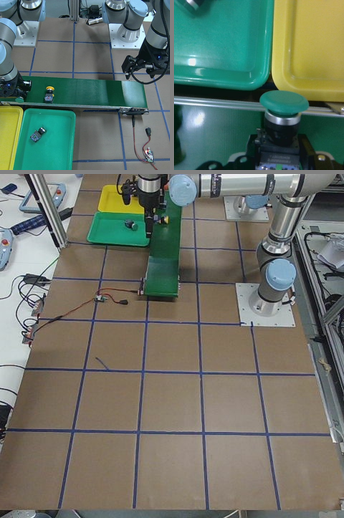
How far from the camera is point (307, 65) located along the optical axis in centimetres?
22.0

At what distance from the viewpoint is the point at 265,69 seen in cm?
20.1

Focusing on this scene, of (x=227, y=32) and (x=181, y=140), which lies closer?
(x=181, y=140)

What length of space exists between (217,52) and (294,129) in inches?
5.78

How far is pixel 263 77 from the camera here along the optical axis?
20.3 cm

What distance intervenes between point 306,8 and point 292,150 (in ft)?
0.566

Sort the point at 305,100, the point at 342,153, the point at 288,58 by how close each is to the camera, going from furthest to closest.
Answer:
1. the point at 288,58
2. the point at 342,153
3. the point at 305,100

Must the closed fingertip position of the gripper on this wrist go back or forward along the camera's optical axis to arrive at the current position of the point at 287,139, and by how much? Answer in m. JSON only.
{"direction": "back", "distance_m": 0.027}

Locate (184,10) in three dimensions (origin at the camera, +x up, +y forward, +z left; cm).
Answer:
(9.7, 21.7, 9.7)

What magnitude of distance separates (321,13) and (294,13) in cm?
3.4

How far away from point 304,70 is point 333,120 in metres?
0.082

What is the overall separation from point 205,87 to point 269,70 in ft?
0.288

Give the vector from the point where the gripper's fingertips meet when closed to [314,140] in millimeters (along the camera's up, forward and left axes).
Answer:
(1, 7, -38)

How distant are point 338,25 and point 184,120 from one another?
0.216 m

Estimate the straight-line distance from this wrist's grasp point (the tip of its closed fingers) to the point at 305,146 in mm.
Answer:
37

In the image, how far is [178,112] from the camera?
17.0 cm

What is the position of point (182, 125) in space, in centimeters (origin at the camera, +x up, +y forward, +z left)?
(-4.1, 17.2, 7.9)

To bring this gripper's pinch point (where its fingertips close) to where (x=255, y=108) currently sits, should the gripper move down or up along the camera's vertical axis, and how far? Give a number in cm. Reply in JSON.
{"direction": "up", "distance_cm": 3.4}

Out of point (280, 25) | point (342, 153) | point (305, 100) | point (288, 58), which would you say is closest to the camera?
point (305, 100)

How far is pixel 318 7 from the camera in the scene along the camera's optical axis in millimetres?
207

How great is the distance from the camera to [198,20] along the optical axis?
0.716 ft

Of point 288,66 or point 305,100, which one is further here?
point 288,66

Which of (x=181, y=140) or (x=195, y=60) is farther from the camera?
(x=195, y=60)

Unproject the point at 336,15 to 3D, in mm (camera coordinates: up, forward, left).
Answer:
(89, 207, -99)

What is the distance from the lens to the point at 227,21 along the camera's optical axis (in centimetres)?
21.6

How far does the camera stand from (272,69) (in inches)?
7.76

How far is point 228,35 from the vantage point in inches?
8.64
